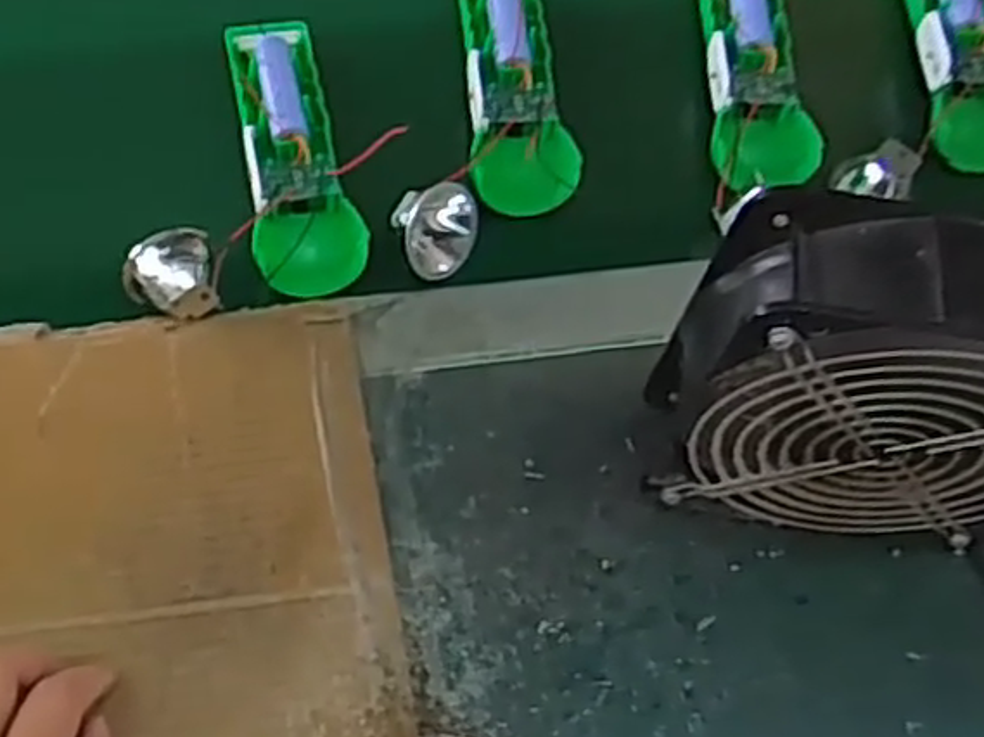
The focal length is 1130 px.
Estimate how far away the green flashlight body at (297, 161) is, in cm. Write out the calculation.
Opposite edges: (283, 22), (318, 299)
Physical span ≈ 13.4 cm
Span in pixels = √((318 − 283)² + (299 − 22)²) = 279 px
Distance from the camera = focal length × physical span ÷ span in pixels = 1130 × 13.4 ÷ 279 = 54.3 cm
